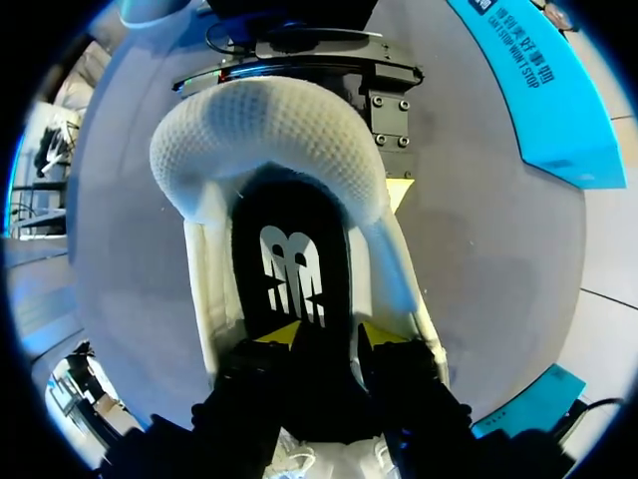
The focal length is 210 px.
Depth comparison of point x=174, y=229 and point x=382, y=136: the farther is point x=174, y=229.
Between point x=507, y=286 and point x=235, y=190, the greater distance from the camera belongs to point x=507, y=286.
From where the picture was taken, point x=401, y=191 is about 9.6 centimeters away.
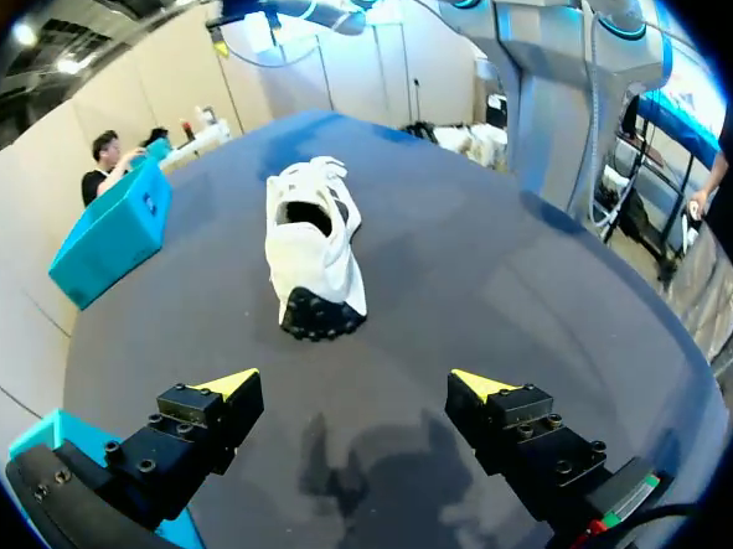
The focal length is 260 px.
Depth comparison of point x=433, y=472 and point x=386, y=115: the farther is point x=386, y=115.
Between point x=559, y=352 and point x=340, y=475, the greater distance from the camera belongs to point x=559, y=352.
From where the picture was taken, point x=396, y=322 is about 25.8 centimeters away.
